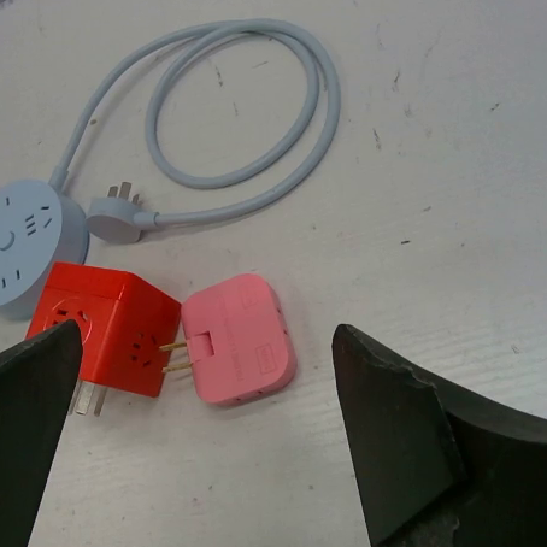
Question: Would the gripper need to travel left to come in line with the pink adapter at [234, 329], which stays still? Reply YES or NO.
Answer: NO

Question: From the camera's viewpoint, is the gripper to the left of the red adapter at [124, 317]? Reply YES or NO.
Answer: NO

